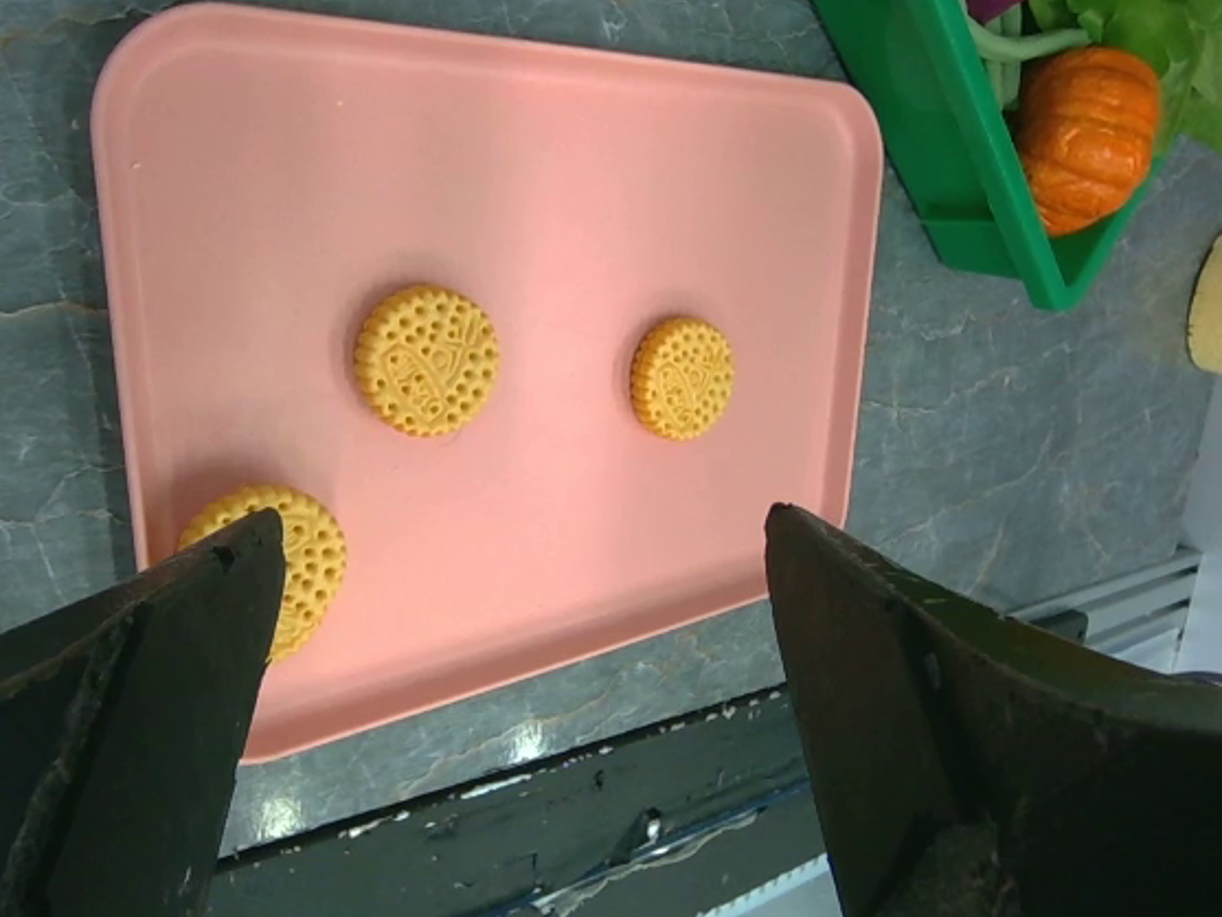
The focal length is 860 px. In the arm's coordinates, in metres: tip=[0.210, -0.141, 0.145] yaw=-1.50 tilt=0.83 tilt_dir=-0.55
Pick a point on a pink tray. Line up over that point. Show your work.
Pink tray: pixel (297, 167)
Going straight down, the gripper lands at: (285, 402)
Gap right in the image ≈ 0.007 m
Gap up in the image ≈ 0.069 m
Image right, in the arm's axes = (cos(yaw), sin(yaw)) = (cos(-1.50), sin(-1.50)) = (0.071, -0.997)
Image up, in the arm's axes = (-sin(yaw), cos(yaw)) = (0.997, 0.071)
Move = gap right × image right + gap up × image up = 0.007 × (0.071, -0.997) + 0.069 × (0.997, 0.071) = (0.069, -0.002) m
Goal = tip + move = (0.210, -0.141) + (0.069, -0.002) = (0.279, -0.143) m
Length of the move = √(0.069² + (-0.002)²) = 0.069 m
Already lined up (within 0.02 m)? 0.069 ≥ 0.02, so no
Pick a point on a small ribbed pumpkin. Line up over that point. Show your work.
Small ribbed pumpkin: pixel (1087, 123)
Going straight down, the gripper lands at: (285, 402)
Gap right in the image ≈ 0.312 m
Gap up in the image ≈ 0.093 m
Image right, in the arm's axes = (cos(yaw), sin(yaw)) = (cos(-1.50), sin(-1.50)) = (0.071, -0.997)
Image up, in the arm's axes = (-sin(yaw), cos(yaw)) = (0.997, 0.071)
Move = gap right × image right + gap up × image up = 0.312 × (0.071, -0.997) + 0.093 × (0.997, 0.071) = (0.115, -0.304) m
Goal = tip + move = (0.210, -0.141) + (0.115, -0.304) = (0.325, -0.445) m
Length of the move = √(0.115² + (-0.304)²) = 0.325 m
Already lined up (within 0.02 m)? 0.325 ≥ 0.02, so no
